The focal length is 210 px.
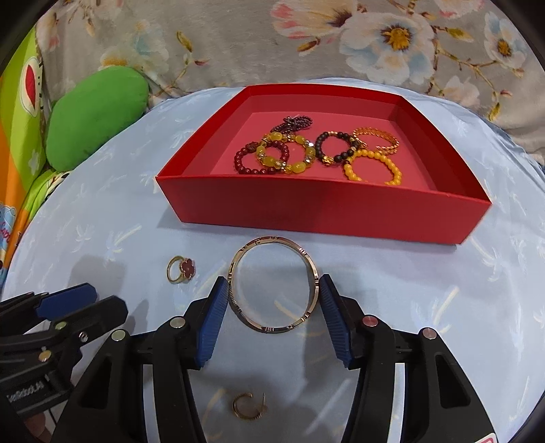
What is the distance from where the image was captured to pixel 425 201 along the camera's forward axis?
0.326 feet

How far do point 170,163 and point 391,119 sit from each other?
311mm

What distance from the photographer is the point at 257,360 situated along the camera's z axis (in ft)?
0.326

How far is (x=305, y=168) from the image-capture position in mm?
192

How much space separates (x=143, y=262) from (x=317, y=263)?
13.2 cm

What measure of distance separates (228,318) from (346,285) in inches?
2.91

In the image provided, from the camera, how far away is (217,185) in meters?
0.121

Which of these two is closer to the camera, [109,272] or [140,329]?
[140,329]

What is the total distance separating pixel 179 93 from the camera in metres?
0.457

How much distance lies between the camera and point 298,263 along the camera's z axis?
132 millimetres

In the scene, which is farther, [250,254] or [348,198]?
[250,254]

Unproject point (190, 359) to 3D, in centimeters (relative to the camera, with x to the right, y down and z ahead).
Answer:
(-3.0, 4.6, 6.1)

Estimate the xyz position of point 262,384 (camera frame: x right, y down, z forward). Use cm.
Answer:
(-0.6, 8.3, 9.0)

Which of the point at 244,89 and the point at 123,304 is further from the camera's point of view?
the point at 244,89

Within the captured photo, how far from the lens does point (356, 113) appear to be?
0.880 ft

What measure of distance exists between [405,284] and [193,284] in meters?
0.140

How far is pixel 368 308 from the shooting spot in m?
0.109

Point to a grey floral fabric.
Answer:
[238,44]

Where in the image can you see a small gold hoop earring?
[249,406]
